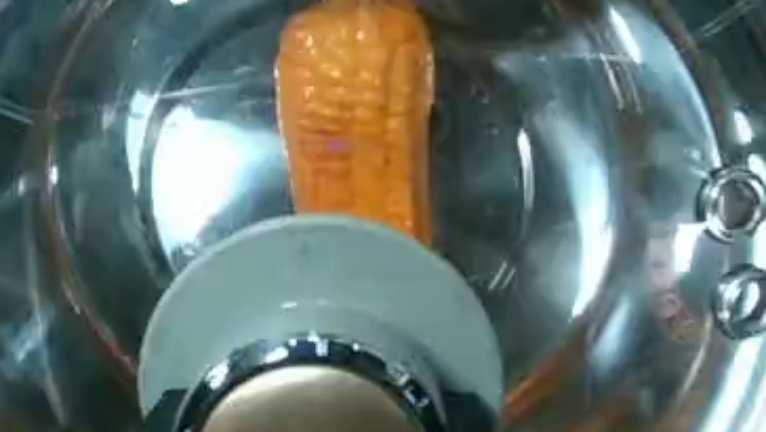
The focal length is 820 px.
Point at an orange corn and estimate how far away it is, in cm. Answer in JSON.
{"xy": [356, 53], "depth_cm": 21.8}
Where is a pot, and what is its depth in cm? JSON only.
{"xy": [43, 127], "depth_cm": 25.4}
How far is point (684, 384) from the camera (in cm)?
22.5
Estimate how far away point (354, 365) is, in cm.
13.3
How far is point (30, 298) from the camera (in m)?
0.255
